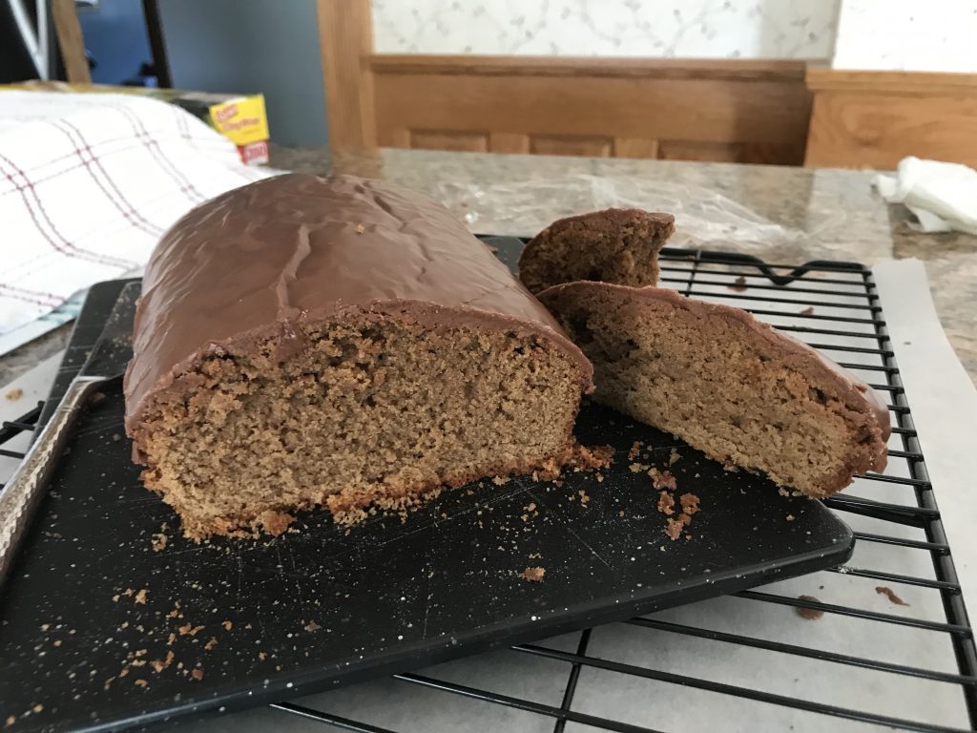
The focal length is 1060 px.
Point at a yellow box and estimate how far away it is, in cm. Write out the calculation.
Pixel: (241, 119)
Edge pixels: (210, 115), (267, 123)
Apparent size = √((267 - 210)² + (123 - 115)²) = 58 px
Real size ≈ 3.5 cm
Distance = focal length × real size / apparent size = 1060 × 3.5 / 58 = 64.0 cm
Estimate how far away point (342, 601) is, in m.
0.293
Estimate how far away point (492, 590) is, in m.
0.294
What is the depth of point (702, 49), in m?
0.767
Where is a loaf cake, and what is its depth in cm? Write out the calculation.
Pixel: (336, 358)
Edge pixels: (129, 366), (582, 354)
Apparent size = √((582 - 129)² + (366 - 354)²) = 453 px
Real size ≈ 13.8 cm
Distance = focal length × real size / apparent size = 1060 × 13.8 / 453 = 32.3 cm
